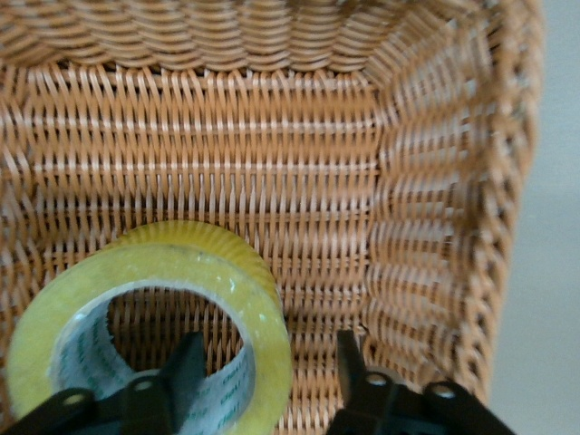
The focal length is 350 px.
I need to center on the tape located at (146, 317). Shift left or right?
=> Left
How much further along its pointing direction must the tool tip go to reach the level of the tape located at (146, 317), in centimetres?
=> 3.0 cm
